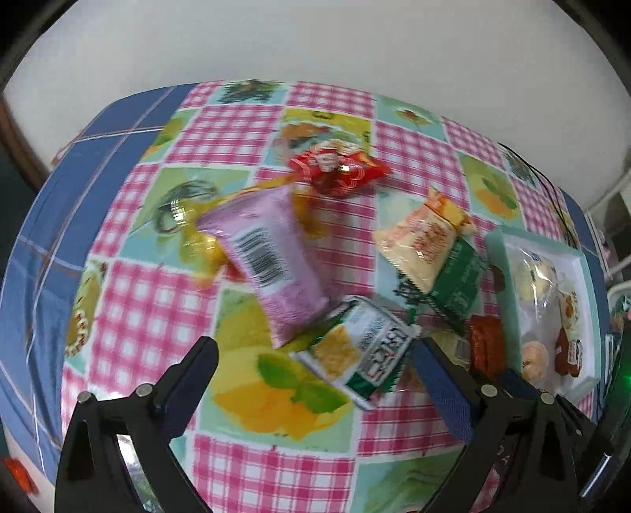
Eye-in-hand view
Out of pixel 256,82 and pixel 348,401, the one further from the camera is pixel 256,82.
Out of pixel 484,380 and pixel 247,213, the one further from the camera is pixel 484,380.
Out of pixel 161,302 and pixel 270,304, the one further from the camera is pixel 161,302.
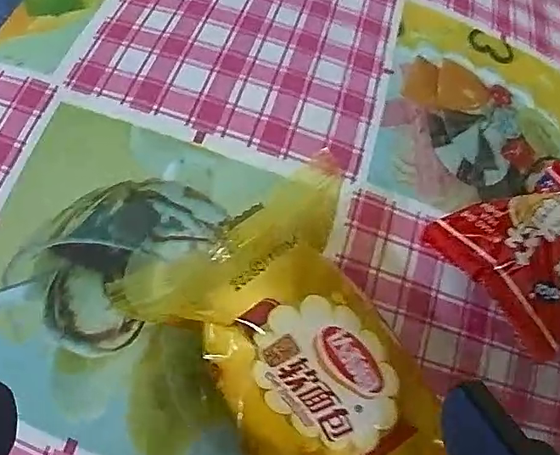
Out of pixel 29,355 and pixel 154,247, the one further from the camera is pixel 154,247.
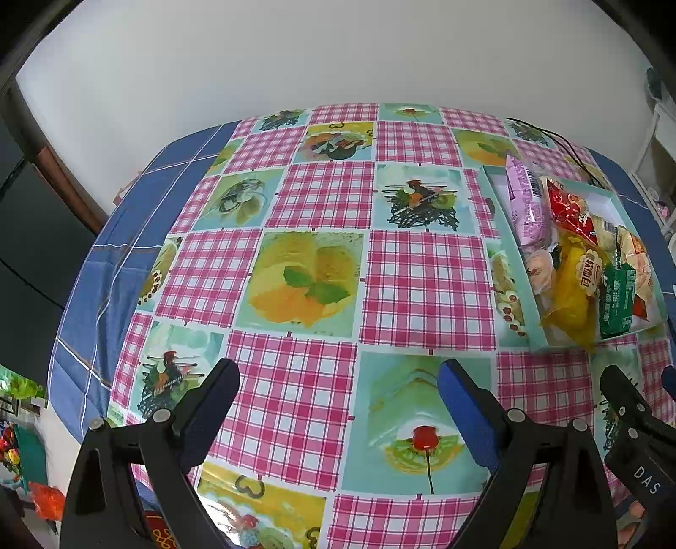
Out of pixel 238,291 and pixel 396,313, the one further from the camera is pixel 238,291.
